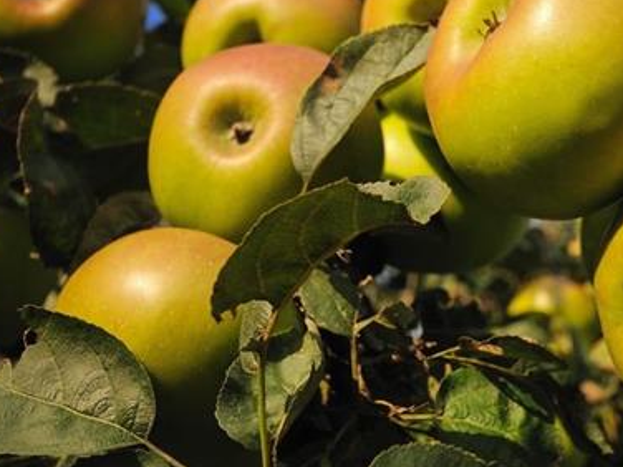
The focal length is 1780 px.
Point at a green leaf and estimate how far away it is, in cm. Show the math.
Pixel: (317, 235)
Edges: (212, 293), (436, 179)
Apparent size = √((436 - 212)² + (293 - 179)²) = 251 px
True size ≈ 6.5 cm
Depth = focal length · true size / apparent size = 1780 · 6.5 / 251 = 46.1 cm
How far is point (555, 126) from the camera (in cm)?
46.6
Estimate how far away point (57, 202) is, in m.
0.589
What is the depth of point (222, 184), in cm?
53.4
